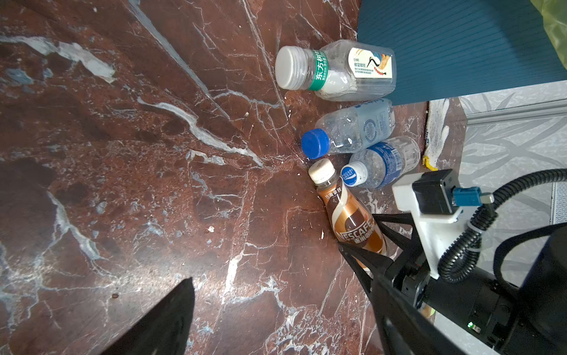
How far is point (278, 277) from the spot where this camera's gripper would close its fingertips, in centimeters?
17.3

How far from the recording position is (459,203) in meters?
0.17

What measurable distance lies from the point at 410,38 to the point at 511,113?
70.4cm

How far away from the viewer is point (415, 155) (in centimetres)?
32.8

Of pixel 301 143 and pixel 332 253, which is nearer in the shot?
pixel 301 143

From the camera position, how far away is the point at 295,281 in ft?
0.88

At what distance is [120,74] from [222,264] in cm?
18.2

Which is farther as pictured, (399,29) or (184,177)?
(399,29)

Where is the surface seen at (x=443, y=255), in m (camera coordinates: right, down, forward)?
(0.145, 0.066, 0.179)

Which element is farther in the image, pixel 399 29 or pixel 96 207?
pixel 399 29

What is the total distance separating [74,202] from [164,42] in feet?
0.45

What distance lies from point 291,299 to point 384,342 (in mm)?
206

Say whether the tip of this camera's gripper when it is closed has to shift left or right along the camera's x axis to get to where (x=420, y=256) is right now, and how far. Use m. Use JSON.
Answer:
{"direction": "right", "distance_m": 0.143}

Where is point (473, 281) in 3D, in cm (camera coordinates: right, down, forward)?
(17.4, 8.9, 18.1)

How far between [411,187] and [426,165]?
1.320 ft

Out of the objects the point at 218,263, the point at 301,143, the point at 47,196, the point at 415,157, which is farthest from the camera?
the point at 415,157

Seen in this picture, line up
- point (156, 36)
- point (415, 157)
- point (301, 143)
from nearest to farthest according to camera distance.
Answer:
1. point (156, 36)
2. point (301, 143)
3. point (415, 157)

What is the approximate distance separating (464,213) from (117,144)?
29.3 cm

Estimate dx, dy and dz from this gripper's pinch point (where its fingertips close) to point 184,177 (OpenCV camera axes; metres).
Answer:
(-0.090, -0.050, 0.091)

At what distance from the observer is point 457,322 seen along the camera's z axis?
18.4cm

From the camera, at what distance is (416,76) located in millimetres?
290

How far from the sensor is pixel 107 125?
0.15 meters

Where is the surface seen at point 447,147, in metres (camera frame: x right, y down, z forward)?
(0.502, -0.083, 0.604)

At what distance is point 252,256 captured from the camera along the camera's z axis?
23.0cm

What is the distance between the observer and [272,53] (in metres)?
0.23

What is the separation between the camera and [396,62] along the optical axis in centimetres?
29.5

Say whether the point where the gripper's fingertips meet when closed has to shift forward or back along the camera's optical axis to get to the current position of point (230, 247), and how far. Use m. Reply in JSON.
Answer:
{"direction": "forward", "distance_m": 0.120}
